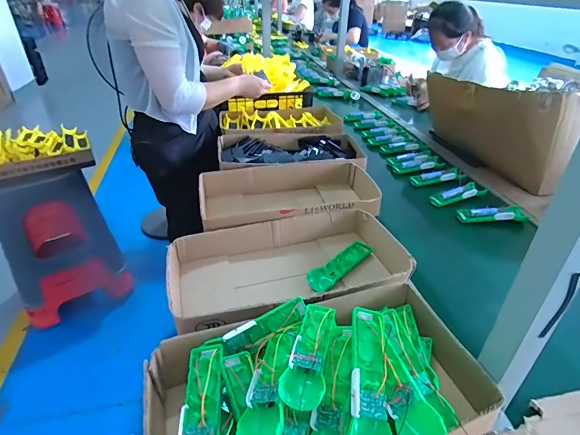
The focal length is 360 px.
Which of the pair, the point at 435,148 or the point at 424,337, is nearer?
the point at 424,337

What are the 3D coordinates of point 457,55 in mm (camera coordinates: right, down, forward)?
(791, -761, 1680)

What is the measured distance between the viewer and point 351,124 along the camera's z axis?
151.7 centimetres

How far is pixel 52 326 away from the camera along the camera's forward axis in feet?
4.948

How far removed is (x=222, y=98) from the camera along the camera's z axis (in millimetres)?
1088

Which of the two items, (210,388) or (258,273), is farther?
(258,273)

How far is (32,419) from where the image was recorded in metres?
1.211

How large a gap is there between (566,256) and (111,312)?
5.430 feet

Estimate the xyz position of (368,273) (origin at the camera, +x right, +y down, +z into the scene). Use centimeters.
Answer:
(15.8, 11.3, 71.8)

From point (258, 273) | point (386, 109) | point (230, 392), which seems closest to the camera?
point (230, 392)

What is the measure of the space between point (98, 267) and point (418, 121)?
160.6cm

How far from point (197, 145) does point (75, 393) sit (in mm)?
988

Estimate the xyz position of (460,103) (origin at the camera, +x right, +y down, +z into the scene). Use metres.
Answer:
(0.550, -0.368, 1.152)

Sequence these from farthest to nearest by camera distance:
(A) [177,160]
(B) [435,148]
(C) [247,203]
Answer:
1. (B) [435,148]
2. (A) [177,160]
3. (C) [247,203]

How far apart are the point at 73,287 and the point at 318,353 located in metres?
1.475

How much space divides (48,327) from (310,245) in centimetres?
131.9

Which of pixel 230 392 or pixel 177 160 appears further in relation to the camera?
pixel 177 160

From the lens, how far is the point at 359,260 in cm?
72.6

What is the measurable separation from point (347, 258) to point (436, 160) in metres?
0.632

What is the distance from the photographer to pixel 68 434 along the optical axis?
47.17 inches

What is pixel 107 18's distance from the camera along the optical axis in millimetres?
985

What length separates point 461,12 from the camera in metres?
1.546

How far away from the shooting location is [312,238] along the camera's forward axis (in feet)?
2.653
